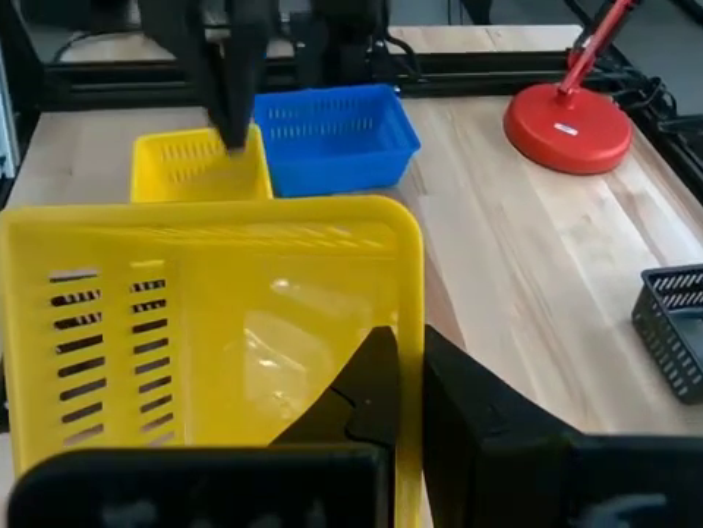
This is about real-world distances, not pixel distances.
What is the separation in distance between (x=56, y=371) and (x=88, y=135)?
0.485 metres

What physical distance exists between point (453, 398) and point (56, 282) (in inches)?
4.15

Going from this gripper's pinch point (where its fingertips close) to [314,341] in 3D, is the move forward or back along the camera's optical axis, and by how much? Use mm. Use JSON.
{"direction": "forward", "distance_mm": 53}

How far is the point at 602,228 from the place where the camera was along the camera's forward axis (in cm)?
49.2

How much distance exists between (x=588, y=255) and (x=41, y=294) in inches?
18.32

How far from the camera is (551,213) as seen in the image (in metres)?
0.499

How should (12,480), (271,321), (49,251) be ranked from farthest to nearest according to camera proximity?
1. (12,480)
2. (271,321)
3. (49,251)

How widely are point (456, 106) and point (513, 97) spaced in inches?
3.39

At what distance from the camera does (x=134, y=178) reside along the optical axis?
14.77 inches

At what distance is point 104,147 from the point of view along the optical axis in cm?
51.5

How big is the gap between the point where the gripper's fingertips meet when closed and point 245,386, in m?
0.074

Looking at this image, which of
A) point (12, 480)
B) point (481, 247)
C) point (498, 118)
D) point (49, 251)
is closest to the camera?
point (49, 251)

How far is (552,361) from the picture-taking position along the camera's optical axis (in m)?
0.392

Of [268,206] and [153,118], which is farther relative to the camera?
[153,118]

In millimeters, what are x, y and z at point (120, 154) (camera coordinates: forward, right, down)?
(510, -245, -116)

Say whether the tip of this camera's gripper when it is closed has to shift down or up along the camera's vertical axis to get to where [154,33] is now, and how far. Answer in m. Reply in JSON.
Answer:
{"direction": "up", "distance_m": 0.145}

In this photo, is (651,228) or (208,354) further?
(651,228)

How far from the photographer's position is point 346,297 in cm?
16.0

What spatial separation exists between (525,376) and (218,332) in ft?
0.967

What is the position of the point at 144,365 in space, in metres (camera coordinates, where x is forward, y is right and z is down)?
(0.148, -0.064, 0.031)

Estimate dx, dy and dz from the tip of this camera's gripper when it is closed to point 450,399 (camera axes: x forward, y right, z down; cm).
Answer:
(-3.9, 0.3, 0.1)

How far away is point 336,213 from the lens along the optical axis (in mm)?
88

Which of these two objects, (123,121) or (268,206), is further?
(123,121)

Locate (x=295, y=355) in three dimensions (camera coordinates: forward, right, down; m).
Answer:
(0.162, -0.019, 0.031)

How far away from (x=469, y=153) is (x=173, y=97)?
351 millimetres

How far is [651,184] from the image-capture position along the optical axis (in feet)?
1.770

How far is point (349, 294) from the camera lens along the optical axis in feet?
0.523
